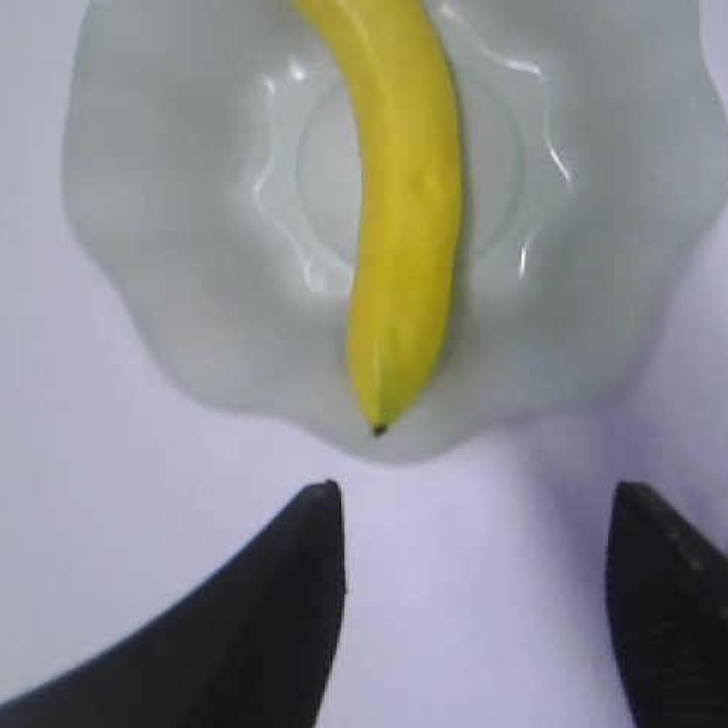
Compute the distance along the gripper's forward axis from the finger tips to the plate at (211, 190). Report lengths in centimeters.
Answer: 18.3 cm more.
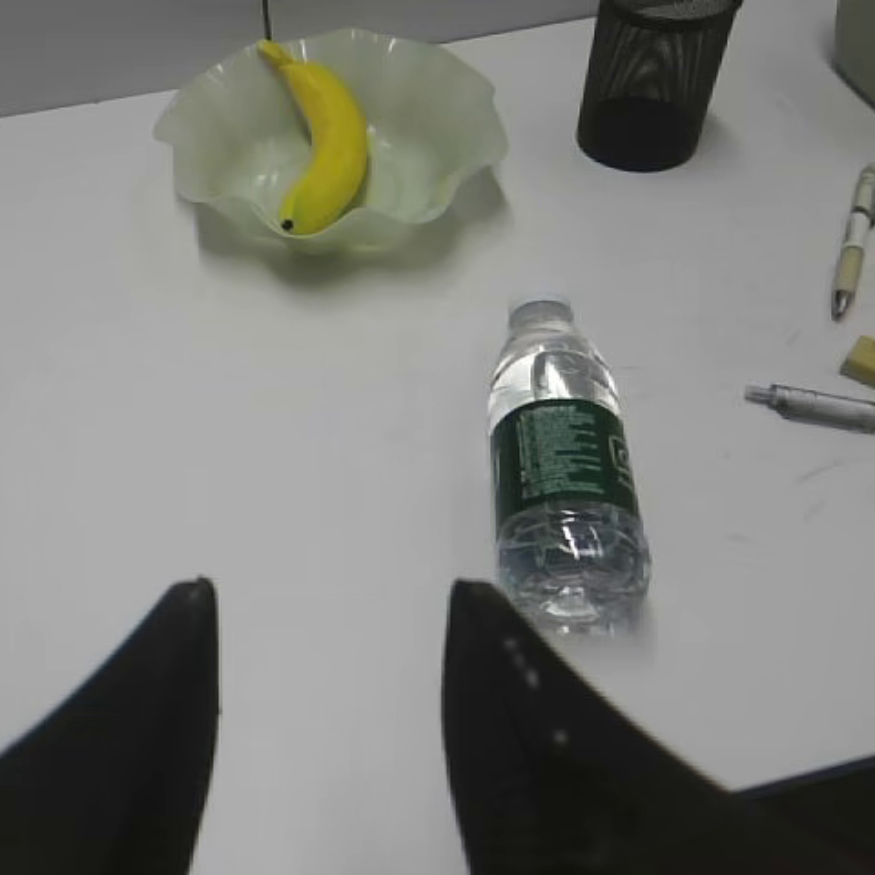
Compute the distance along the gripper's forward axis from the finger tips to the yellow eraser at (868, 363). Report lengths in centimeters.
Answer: 32.8 cm more.
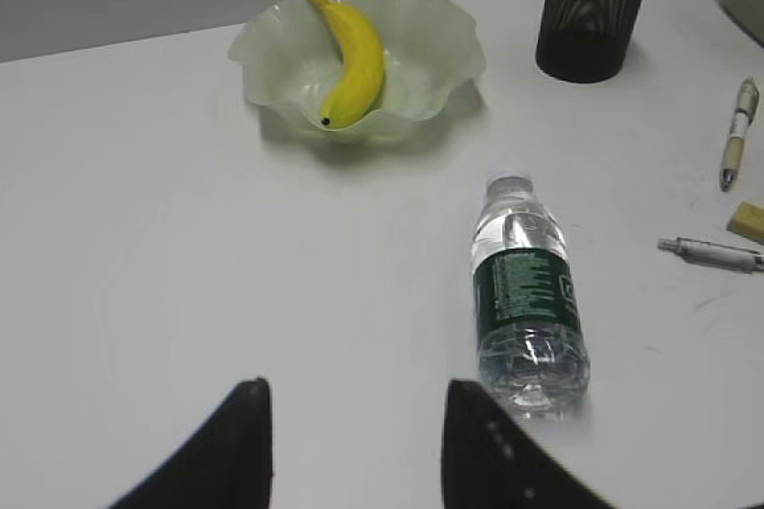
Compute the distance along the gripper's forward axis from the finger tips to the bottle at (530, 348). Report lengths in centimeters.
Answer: 20.9 cm more.
